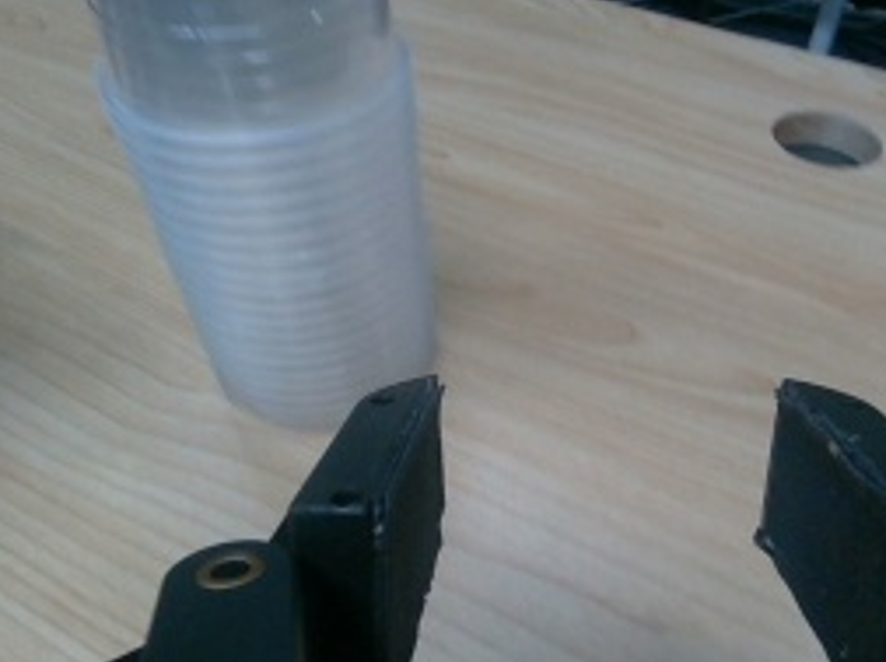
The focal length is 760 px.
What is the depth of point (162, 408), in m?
0.233
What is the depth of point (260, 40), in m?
0.145
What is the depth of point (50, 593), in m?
0.192
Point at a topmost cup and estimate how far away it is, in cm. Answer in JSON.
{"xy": [229, 54], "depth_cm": 14.6}
